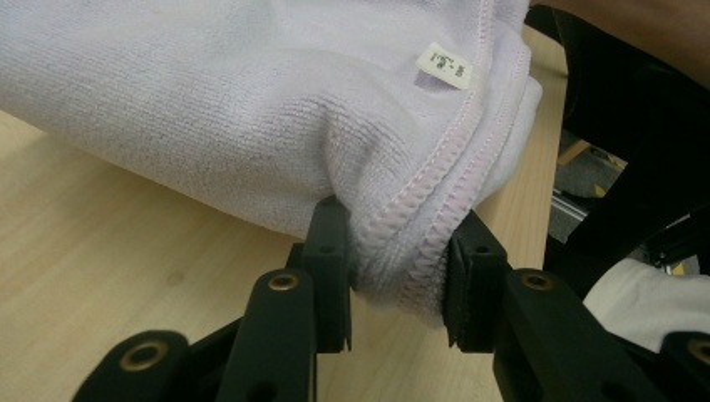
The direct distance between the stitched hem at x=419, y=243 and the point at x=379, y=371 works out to 0.09 meters.
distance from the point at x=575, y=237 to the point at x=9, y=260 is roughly 0.50 meters
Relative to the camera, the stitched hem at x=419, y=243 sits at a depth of 0.09 meters.
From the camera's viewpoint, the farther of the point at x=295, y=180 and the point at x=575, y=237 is the point at x=575, y=237.
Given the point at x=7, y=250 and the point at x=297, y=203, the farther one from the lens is the point at x=7, y=250.
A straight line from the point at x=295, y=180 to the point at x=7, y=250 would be 0.12 meters long.
